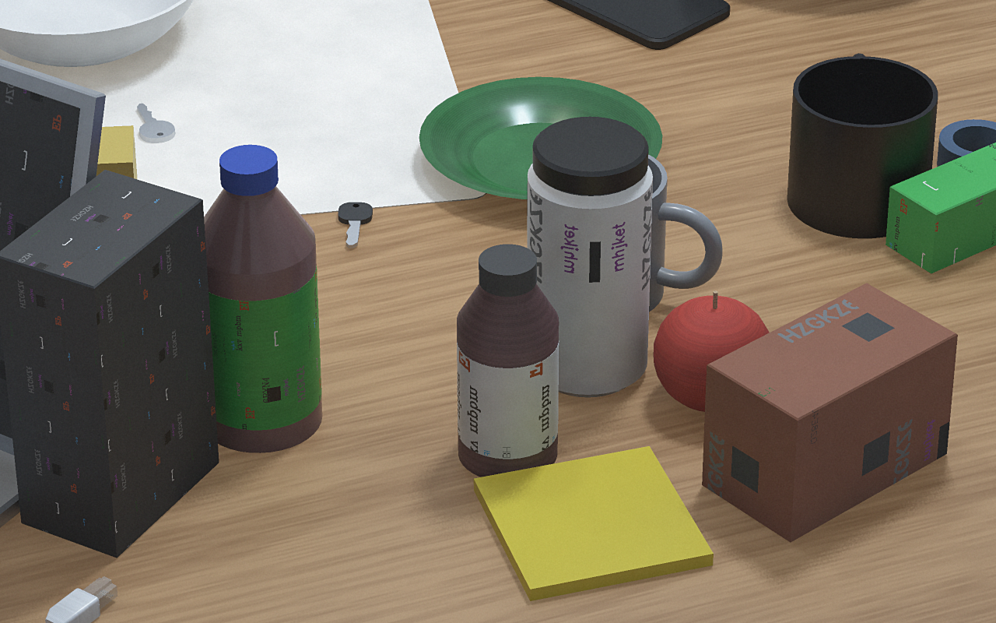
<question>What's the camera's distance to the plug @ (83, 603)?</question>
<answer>roughly 5.3 ft</answer>
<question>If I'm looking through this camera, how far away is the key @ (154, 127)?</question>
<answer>roughly 6.6 ft</answer>
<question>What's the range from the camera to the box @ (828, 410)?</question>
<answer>roughly 5.4 ft</answer>
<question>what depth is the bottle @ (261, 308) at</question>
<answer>roughly 5.5 ft</answer>
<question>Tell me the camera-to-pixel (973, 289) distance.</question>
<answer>roughly 6.1 ft</answer>
